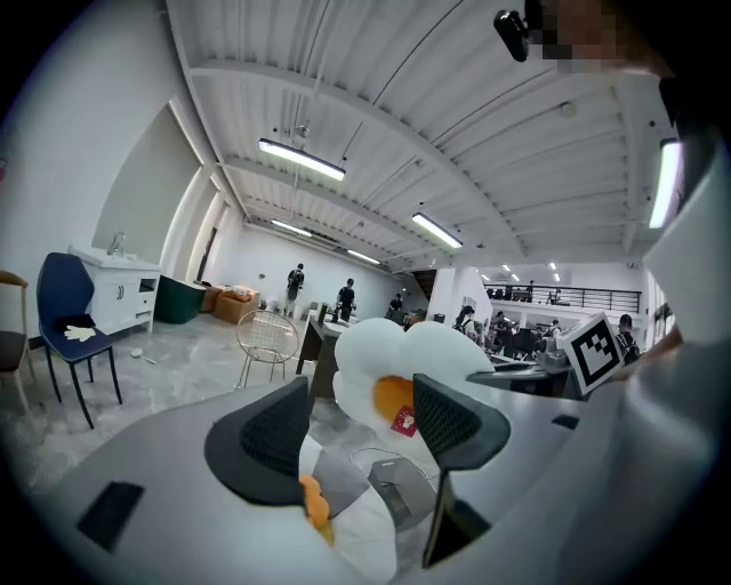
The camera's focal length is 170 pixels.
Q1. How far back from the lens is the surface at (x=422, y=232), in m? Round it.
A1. Looks like 3.6 meters.

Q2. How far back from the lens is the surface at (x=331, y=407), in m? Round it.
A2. Looks like 1.5 meters.

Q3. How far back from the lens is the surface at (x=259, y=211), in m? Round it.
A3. Looks like 4.2 meters.

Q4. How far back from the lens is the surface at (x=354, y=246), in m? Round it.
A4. Looks like 4.9 meters.

